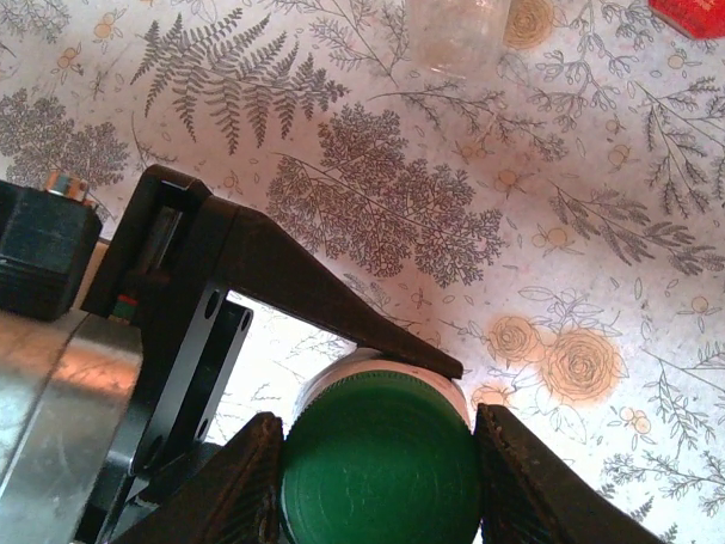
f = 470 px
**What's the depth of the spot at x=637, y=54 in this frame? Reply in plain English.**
Close to 28.5 cm.

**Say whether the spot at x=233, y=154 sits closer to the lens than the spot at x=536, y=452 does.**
no

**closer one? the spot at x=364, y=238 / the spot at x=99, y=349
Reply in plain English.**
The spot at x=99, y=349, it seems.

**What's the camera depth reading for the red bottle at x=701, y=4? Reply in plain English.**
25.6 cm from the camera.

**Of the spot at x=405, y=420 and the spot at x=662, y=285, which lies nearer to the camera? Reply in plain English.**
Should be the spot at x=405, y=420.

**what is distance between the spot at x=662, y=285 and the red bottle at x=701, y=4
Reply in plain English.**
Around 15.8 cm.

